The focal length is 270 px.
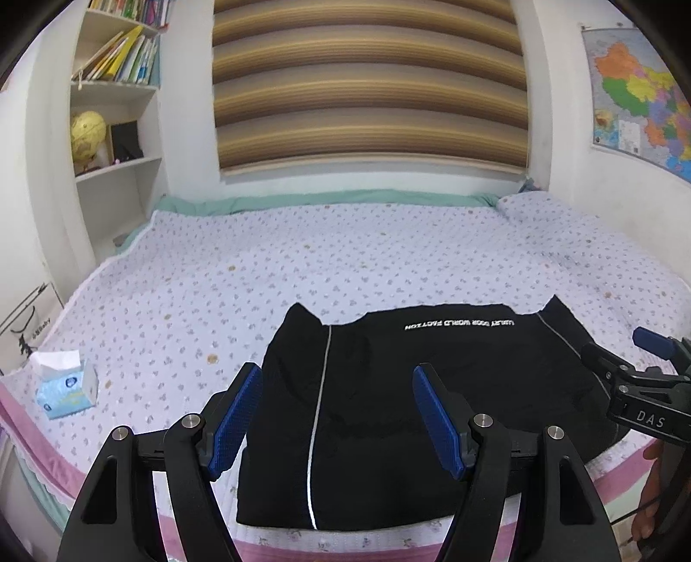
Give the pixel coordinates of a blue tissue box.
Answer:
(65, 385)

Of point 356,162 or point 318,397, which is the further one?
point 356,162

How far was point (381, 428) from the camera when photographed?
233 millimetres

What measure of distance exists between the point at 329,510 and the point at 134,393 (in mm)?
367

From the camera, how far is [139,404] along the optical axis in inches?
12.11

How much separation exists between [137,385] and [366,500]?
1.328ft

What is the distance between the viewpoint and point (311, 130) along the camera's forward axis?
2.932 feet

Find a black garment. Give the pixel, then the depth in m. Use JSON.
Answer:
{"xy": [389, 389], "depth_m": 0.272}

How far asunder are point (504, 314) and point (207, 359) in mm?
490

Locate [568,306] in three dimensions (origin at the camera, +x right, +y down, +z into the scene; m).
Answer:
(0.550, 0.026, 0.471)

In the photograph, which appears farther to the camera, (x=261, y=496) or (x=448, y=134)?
(x=448, y=134)

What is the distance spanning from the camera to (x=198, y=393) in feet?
1.14

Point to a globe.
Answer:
(89,134)

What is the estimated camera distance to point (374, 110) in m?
0.85

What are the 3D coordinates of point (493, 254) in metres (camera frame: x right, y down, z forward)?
(0.456, -0.121, 0.699)

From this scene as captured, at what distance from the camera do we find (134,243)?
781 millimetres

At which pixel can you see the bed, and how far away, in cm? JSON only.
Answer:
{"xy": [302, 260], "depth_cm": 69.9}

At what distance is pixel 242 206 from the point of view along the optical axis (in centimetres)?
101.3

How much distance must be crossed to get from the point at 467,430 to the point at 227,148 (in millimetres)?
1179

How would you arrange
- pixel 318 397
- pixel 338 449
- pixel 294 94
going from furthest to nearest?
pixel 294 94 > pixel 318 397 > pixel 338 449

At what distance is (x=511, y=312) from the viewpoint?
366 millimetres
